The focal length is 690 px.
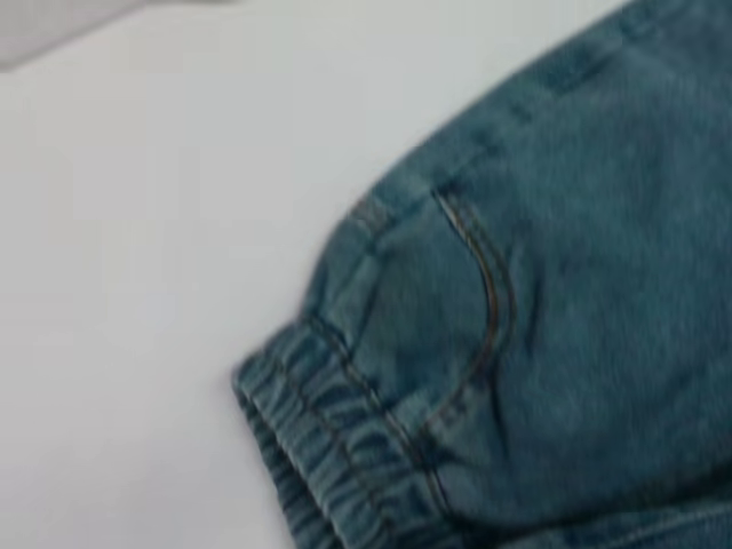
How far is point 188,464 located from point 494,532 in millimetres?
116

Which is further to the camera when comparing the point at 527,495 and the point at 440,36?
the point at 440,36

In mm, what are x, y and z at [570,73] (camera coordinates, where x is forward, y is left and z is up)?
(310, -93, 90)

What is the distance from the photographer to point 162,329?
289mm

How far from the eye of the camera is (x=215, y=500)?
0.262 meters

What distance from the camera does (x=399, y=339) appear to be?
0.884ft

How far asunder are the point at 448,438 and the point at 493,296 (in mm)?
58

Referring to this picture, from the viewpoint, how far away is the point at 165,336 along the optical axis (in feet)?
0.945

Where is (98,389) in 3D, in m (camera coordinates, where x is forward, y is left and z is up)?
(0.284, 0.105, -0.045)

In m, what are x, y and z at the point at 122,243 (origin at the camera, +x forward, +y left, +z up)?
(0.307, 0.103, 0.015)

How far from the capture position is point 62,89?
0.346m

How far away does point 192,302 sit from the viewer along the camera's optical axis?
29.2cm

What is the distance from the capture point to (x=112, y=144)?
328 millimetres

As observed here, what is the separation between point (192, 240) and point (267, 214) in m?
0.034

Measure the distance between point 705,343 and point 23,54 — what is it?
0.341 metres

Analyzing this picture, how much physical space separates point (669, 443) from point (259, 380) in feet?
0.495

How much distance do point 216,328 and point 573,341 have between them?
0.464ft

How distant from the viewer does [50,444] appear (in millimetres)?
279

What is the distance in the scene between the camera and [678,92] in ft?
0.971
